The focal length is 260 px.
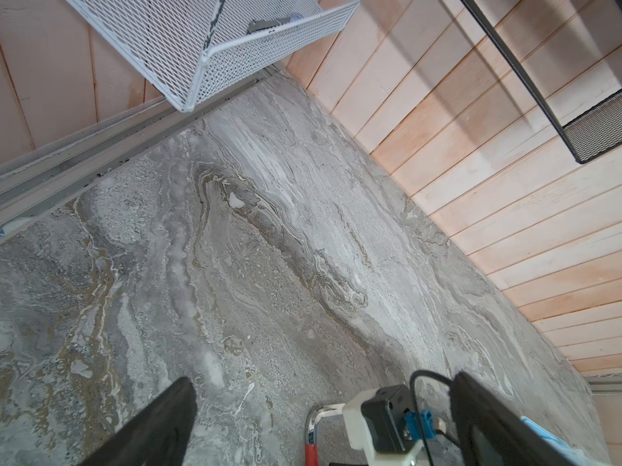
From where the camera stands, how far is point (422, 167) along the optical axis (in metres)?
0.565

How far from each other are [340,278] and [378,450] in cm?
21.3

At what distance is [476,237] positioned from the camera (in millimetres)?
610

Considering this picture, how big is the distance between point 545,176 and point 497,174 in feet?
0.264

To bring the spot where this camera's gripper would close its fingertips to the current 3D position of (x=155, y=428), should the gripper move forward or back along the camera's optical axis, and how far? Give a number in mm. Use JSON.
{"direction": "back", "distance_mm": 20}

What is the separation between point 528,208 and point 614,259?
205mm

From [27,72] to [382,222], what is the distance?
0.462 meters

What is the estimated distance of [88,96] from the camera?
0.297 meters

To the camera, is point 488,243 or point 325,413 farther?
point 488,243

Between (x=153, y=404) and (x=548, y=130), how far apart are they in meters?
0.631

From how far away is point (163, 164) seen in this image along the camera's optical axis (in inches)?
12.21

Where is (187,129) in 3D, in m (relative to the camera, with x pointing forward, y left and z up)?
(0.348, 0.158, 0.124)

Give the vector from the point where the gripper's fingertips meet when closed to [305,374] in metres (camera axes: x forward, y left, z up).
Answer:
(0.200, 0.009, -0.096)

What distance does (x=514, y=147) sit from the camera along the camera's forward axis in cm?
48.0

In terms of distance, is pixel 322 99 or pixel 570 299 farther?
pixel 570 299

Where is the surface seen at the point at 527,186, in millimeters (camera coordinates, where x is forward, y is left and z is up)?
(508, -435, 87)

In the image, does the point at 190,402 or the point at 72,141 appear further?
the point at 72,141

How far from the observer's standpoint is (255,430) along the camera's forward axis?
24.5 centimetres

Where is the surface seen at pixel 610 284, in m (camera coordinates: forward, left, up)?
(0.551, -0.669, -0.107)

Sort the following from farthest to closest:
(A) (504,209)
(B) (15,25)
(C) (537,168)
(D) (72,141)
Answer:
1. (A) (504,209)
2. (C) (537,168)
3. (D) (72,141)
4. (B) (15,25)

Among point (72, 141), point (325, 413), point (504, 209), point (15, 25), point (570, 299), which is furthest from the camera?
point (570, 299)

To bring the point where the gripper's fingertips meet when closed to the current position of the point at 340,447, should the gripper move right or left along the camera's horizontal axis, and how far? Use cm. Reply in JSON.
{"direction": "right", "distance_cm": 2.9}

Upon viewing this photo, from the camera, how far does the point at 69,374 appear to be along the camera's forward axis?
0.201m

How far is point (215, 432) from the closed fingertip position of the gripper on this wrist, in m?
0.197

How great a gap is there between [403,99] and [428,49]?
8.1 cm

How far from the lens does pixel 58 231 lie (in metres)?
0.235

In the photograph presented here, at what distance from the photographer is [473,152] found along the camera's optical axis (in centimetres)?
51.0
